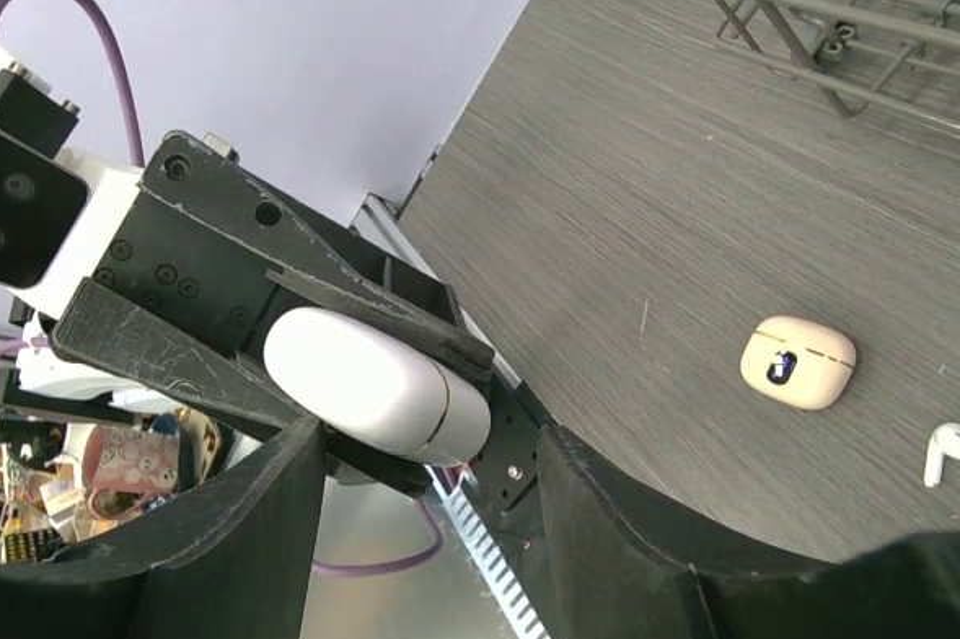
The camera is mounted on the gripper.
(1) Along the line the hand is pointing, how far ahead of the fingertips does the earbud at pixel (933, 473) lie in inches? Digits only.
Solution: 2.7
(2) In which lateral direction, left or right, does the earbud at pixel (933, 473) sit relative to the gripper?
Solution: right
